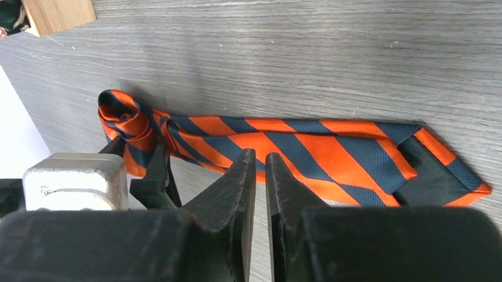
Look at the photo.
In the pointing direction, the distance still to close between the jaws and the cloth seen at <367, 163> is 1.6 centimetres.
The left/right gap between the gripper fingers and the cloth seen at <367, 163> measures 6.2 centimetres right.
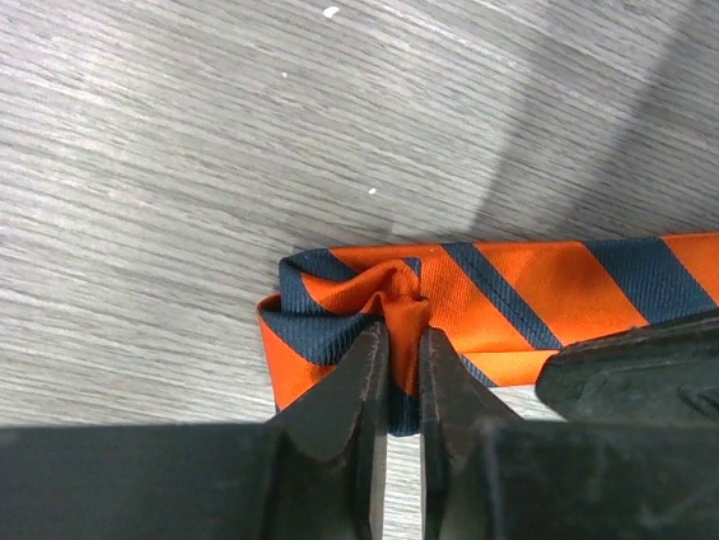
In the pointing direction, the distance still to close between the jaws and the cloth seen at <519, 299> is 1.7 centimetres.
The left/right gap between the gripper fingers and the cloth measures 3.5 centimetres right.
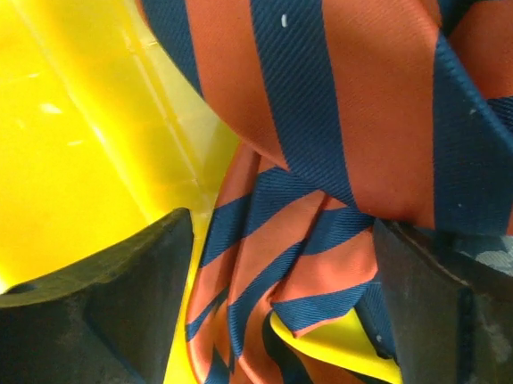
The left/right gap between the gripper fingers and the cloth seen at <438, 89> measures 3.9 centimetres right.
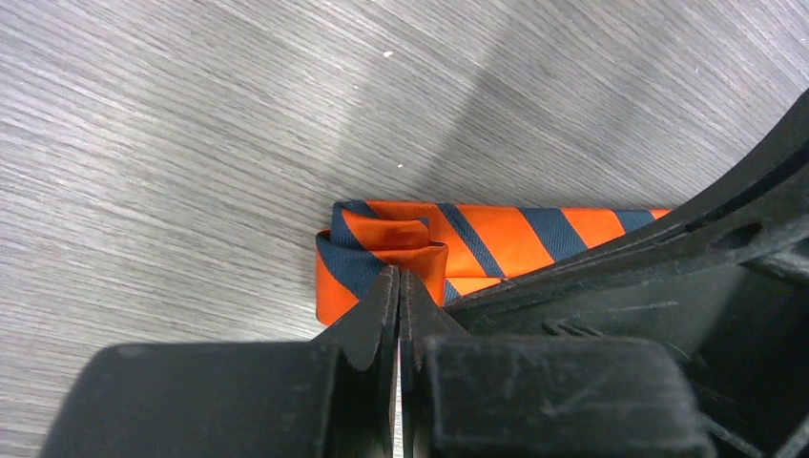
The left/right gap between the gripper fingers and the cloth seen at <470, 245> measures 3.3 centimetres right.
